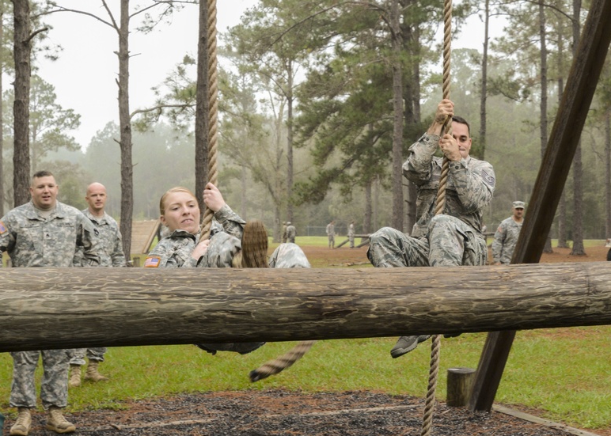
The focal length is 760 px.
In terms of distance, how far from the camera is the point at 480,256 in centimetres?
418

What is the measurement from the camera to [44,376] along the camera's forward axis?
5880 mm

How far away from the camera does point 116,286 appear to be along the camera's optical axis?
2.59m

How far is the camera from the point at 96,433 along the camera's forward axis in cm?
597

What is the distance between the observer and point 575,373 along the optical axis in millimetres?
8991

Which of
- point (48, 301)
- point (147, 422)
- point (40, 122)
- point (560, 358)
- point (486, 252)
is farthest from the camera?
point (40, 122)

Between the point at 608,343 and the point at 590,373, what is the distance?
2.49 m

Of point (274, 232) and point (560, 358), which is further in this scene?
point (274, 232)

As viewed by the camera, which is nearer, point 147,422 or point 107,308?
point 107,308

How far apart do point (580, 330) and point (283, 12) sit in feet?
42.0

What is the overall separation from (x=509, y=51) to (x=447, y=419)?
86.4ft

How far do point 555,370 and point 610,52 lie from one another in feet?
66.9

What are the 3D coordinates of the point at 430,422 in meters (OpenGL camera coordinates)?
(0.69, -1.14, -4.27)

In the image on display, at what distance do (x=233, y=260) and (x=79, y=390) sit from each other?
5084 mm

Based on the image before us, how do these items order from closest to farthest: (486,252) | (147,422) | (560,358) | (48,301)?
1. (48,301)
2. (486,252)
3. (147,422)
4. (560,358)

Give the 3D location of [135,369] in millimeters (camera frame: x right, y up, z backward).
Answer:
(-1998, -1787, -9022)

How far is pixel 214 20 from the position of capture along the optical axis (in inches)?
120

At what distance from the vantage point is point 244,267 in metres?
3.14

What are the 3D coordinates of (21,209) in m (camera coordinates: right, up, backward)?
(-2.22, 0.07, -5.99)

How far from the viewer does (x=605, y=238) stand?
141 ft

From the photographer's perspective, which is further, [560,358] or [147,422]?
[560,358]

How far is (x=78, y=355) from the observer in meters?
7.68

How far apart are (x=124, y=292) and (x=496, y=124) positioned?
55.5 m
